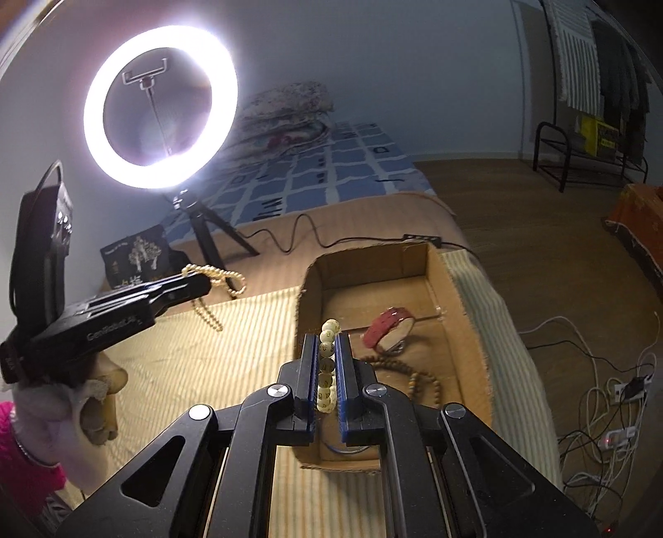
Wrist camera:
1. Could you work out the distance between the surface at (340,61) and the surface at (471,219) (centimetres)?
114.1
2. ok so the surface at (366,172) and the surface at (324,374), which one is further away from the camera in this shot
surface at (366,172)
3. How far from the surface at (139,312) is the surface at (366,172) (centimetres)?
74.1
4. Checking: how far is the surface at (471,219) from my camera right now (centimetres)?
96.2
5. Tell me if the surface at (525,272) is nearer to the camera than 100 centimeters. Yes or no?
Yes
